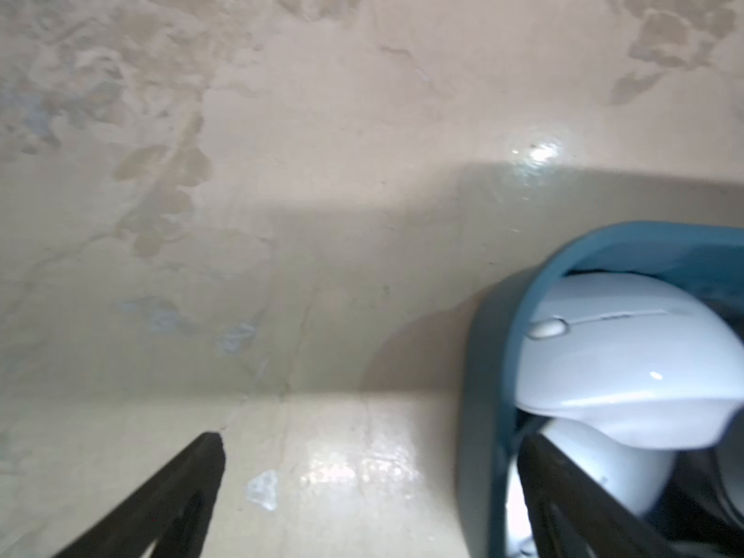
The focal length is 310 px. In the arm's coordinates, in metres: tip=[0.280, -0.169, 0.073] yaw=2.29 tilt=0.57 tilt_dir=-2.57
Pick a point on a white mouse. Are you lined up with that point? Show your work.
White mouse: at (636, 363)
Going straight down, the gripper lands at: (364, 393)
Error right in the image ≈ 0.088 m
Error up in the image ≈ 0.023 m
Image right, in the arm's axes = (cos(yaw), sin(yaw)) = (cos(2.29), sin(2.29)) = (-0.659, 0.752)
Image up, in the arm's axes = (-sin(yaw), cos(yaw)) = (-0.752, -0.659)
Move = error right · image right + error up · image up = 0.088 · (-0.659, 0.752) + 0.023 · (-0.752, -0.659) = (-0.075, 0.051) m
Goal = tip + move = (0.280, -0.169) + (-0.075, 0.051) = (0.205, -0.118) m
Length of the move = √((-0.075)² + 0.051²) = 0.091 m
Lined up (within 0.02 m)? 0.091 ≥ 0.02, so no
